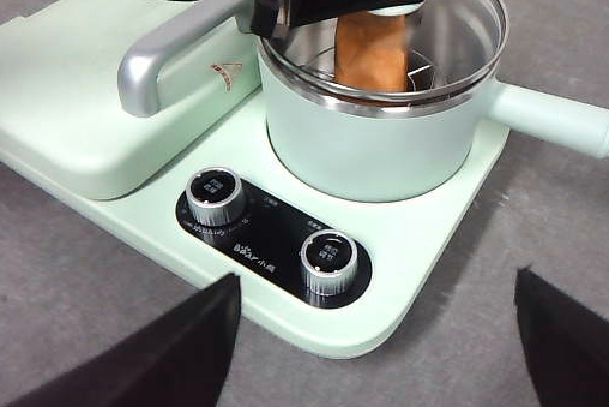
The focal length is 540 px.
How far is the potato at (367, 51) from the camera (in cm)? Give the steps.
Actual size ≈ 4.6 cm
Edges: (336, 50), (408, 53)
Size in the image = √((408 − 336)² + (53 − 50)²) = 72 px
Depth = focal length × actual size / size in the image = 540 × 4.6 / 72 = 34.5 cm
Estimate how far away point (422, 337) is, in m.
0.357
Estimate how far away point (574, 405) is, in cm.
9.2
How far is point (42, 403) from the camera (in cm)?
7.2
